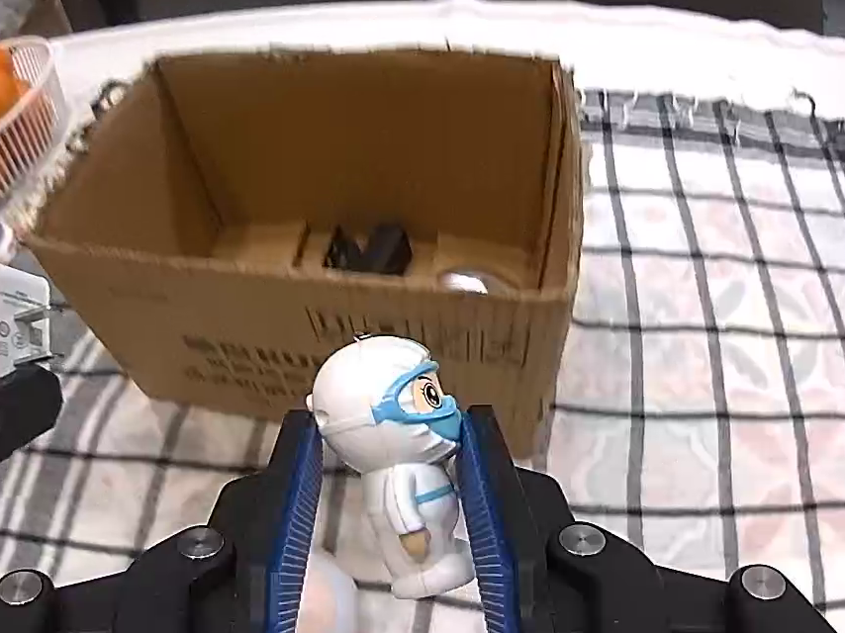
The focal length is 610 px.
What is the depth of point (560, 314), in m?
0.20
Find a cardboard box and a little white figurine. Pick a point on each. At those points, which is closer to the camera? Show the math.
Cardboard box: pixel (198, 211), depth ≈ 39.0 cm
Little white figurine: pixel (402, 465), depth ≈ 11.1 cm
Comparison: 11.1 < 39.0
Answer: little white figurine
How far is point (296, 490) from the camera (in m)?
0.09
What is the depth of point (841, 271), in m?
0.35
